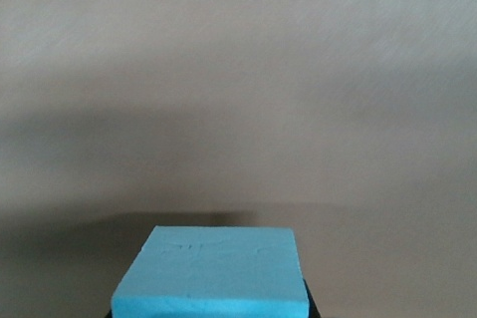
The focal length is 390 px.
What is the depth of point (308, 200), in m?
0.21
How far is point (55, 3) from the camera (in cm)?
19.4
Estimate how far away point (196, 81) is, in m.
0.20
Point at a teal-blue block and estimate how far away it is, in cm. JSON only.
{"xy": [211, 305], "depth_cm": 11.3}
